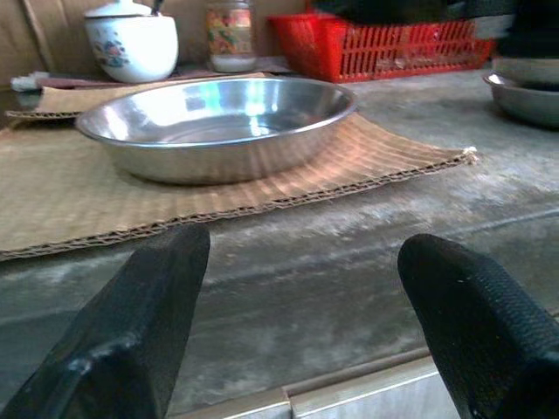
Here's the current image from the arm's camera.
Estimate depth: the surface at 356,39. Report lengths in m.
around 0.434 meters
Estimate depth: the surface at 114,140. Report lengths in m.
around 0.165 meters
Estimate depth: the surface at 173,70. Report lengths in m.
around 0.555 meters
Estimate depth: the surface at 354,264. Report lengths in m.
around 0.143 meters
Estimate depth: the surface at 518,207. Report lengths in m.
around 0.164 meters
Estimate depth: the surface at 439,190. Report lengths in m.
around 0.179 meters
